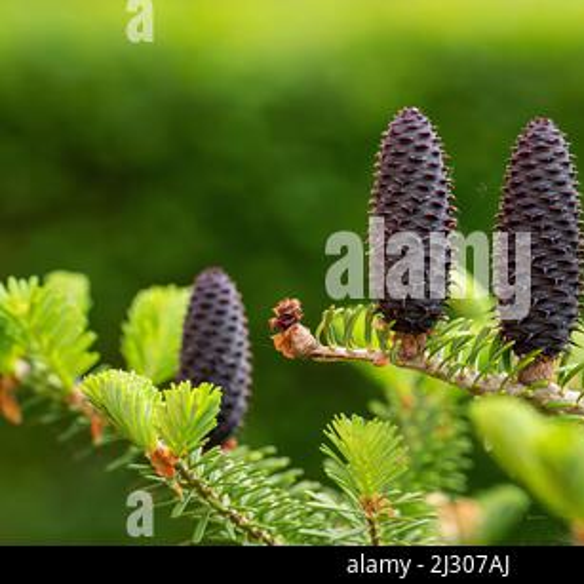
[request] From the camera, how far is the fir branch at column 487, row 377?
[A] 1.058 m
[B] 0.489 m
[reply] [B] 0.489 m
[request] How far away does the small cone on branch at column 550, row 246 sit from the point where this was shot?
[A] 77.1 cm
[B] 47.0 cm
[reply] [B] 47.0 cm
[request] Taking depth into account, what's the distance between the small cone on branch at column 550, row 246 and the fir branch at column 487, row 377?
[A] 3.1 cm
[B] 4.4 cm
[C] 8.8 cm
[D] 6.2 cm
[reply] [B] 4.4 cm
